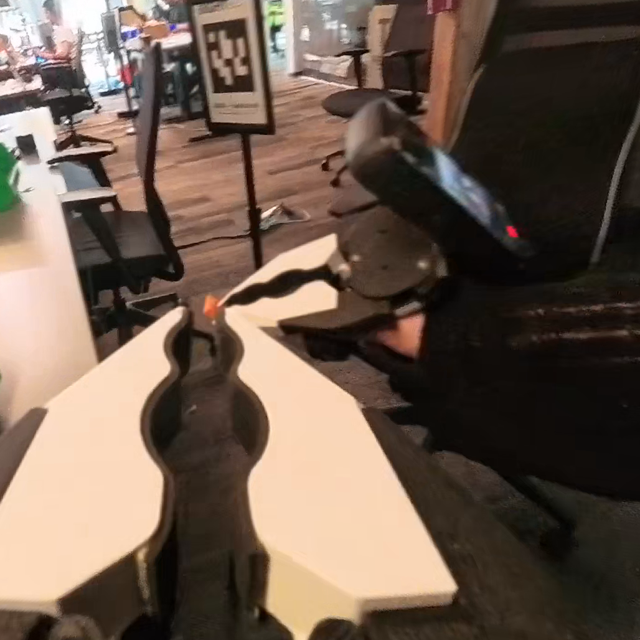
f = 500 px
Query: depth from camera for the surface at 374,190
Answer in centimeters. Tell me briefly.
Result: Relative to the camera, the surface at 374,190 sits at a depth of 26.3 centimeters.
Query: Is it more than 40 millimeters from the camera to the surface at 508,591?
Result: Yep
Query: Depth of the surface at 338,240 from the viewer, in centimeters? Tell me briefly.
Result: The distance from the camera to the surface at 338,240 is 34.8 centimeters.
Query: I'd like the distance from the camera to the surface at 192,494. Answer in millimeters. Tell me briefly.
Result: In camera coordinates, the surface at 192,494 has a depth of 1309 millimeters.
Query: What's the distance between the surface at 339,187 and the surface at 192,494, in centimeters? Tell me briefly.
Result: The distance from the surface at 339,187 to the surface at 192,494 is 249.5 centimeters.
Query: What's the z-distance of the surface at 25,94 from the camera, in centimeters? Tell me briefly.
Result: The camera sees the surface at 25,94 at a depth of 384.9 centimeters.
